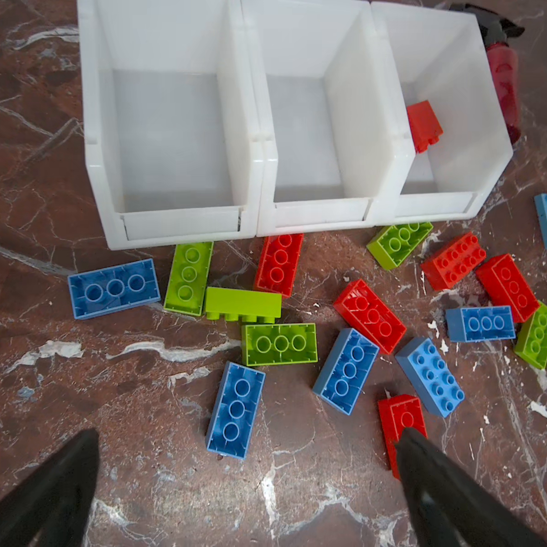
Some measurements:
<question>If a vertical line is drawn on the image halfway between the red lego at (499, 274) and the blue brick at (341, 379), is the blue brick at (341, 379) to its right or left?</question>
<answer>Left</answer>
<question>Interpolating halfway from the blue brick at (341, 379) toward the red lego at (499, 274), is the new point to the right or left of where you started?</question>
<answer>Right</answer>
